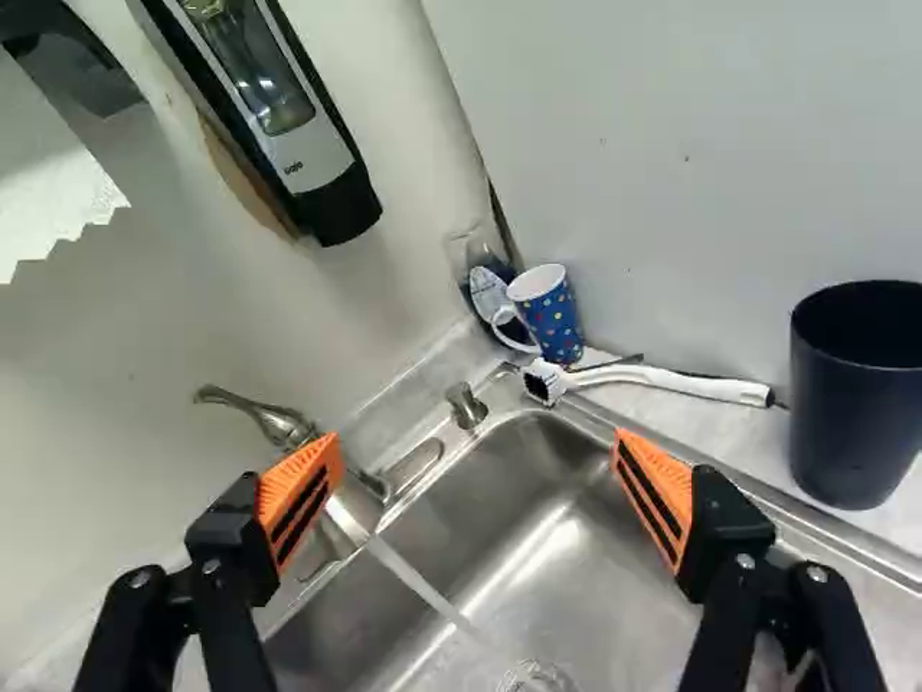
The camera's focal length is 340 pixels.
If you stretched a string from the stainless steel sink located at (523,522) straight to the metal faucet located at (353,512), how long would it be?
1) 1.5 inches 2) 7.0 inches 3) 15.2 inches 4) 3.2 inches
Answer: 3
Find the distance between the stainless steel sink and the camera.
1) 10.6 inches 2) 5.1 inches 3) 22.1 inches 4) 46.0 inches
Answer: 3
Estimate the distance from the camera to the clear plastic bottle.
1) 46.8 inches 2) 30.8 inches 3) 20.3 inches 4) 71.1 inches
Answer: 3
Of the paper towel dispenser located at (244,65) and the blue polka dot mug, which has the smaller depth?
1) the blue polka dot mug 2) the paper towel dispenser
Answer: 2
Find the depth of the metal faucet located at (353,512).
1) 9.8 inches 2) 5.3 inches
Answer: 1
